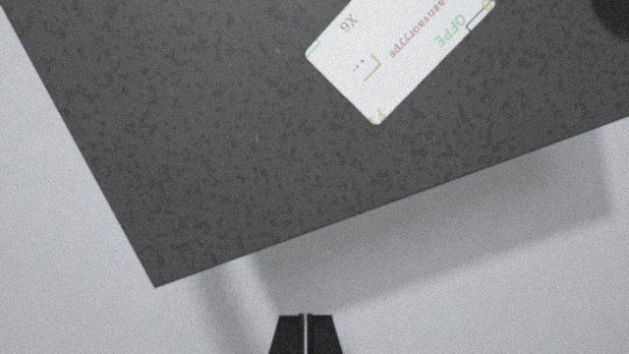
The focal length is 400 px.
Measure how far the card @ (390,47) and pixel (622,253) are from each other. I need it in centimetres. No need to be exact. Format: JSON
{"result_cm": 145}
Depth to the card @ (390,47), please. I need it in centimetres. No need to be exact. Format: JSON
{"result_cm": 21}
What is the depth value of pixel (530,247) in centimetres? No need to be exact. Format: JSON
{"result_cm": 125}
Depth reading at pixel (179,30) in centimetres? No need to be exact. Format: JSON
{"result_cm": 20}
What depth does the camera see pixel (612,272) at in centimetres? No need to be exact. Format: JSON
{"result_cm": 129}
What's the depth of pixel (67,331) in this frame in centimetres? No need to be exact. Format: JSON
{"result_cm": 124}
